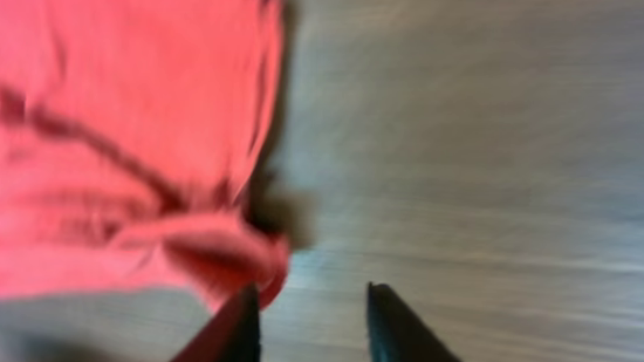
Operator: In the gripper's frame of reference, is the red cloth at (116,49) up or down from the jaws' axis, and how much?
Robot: up: 35 mm
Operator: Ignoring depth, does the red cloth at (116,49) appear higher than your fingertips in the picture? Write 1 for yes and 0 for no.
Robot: 1
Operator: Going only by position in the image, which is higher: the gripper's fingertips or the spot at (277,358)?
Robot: the gripper's fingertips
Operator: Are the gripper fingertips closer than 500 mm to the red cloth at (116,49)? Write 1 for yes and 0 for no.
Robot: 1
